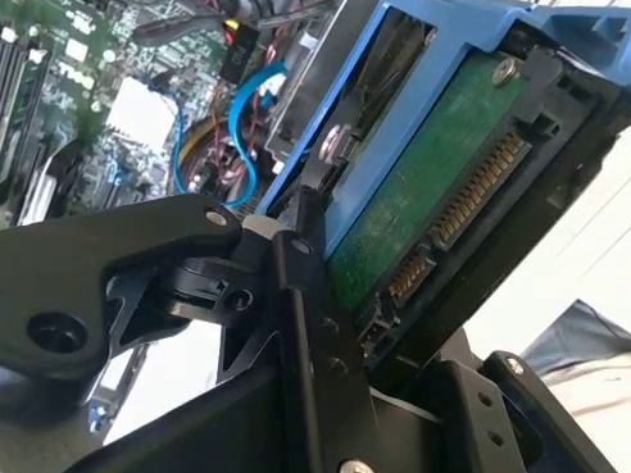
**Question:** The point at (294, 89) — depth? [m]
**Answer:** 0.268 m from the camera.

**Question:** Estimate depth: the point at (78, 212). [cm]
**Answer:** Approximately 44.4 cm.

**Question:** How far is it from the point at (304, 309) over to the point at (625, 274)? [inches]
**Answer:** Around 25.2 in, point to point.

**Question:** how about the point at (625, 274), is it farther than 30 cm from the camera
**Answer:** Yes

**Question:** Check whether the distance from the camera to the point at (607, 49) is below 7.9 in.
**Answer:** Yes

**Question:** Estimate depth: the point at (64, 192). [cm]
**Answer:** About 41.7 cm from the camera.

